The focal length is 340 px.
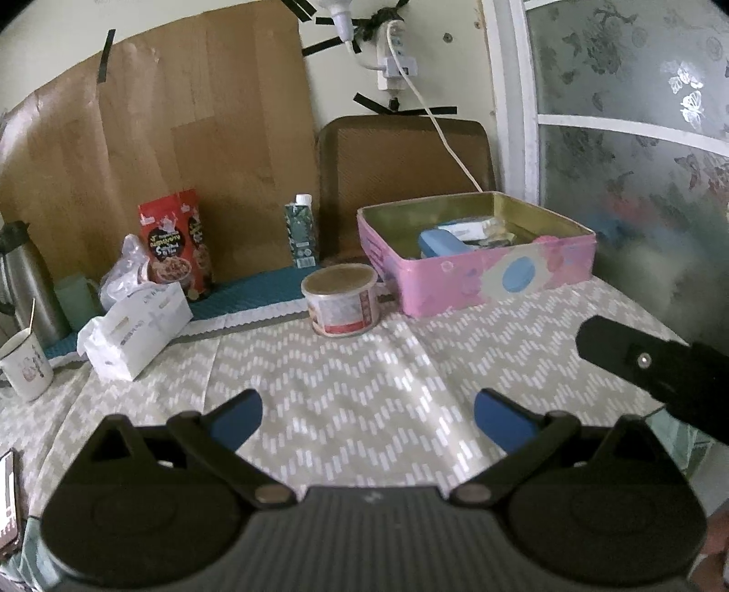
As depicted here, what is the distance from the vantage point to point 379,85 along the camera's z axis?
0.532 metres

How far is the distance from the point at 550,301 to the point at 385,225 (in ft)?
1.143

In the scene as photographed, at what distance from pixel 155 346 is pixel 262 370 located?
17.0cm

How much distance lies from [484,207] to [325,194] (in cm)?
31.9

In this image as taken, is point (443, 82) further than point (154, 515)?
Yes

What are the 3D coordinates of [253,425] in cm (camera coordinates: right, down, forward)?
(-4.7, 4.5, 12.3)

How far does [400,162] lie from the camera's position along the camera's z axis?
1.959 feet

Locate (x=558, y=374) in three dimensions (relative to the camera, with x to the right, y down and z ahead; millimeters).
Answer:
(170, 57, 274)

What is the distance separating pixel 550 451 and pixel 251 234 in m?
0.635

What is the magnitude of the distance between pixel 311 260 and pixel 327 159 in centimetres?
19.2

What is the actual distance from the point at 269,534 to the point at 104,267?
0.749 meters

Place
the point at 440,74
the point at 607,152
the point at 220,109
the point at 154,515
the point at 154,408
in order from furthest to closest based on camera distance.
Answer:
the point at 440,74
the point at 220,109
the point at 607,152
the point at 154,408
the point at 154,515

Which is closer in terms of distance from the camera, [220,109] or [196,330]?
[196,330]

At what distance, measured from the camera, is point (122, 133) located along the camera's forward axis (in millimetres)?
440

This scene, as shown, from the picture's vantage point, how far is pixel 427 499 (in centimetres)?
5.6

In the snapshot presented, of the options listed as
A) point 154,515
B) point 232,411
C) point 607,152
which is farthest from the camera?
point 607,152

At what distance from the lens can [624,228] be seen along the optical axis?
455 mm

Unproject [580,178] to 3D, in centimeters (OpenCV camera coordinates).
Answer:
(39.5, -25.6, 52.2)

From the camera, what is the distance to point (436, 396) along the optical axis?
0.260m

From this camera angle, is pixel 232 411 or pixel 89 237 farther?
pixel 89 237

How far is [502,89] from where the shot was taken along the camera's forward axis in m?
0.569

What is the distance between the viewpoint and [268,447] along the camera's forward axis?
0.244m

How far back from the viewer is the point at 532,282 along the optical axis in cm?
39.4
